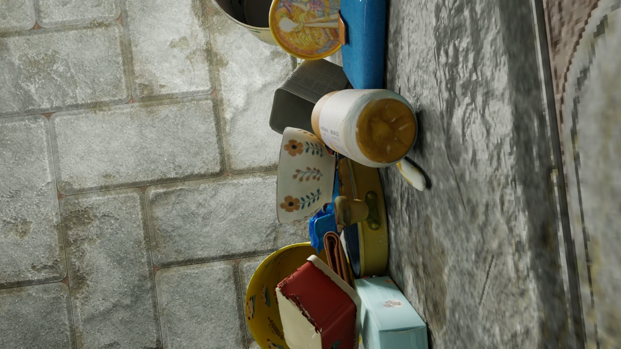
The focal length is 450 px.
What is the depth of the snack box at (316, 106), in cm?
86.6
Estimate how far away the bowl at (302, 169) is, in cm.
52.3
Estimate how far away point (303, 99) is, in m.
0.647
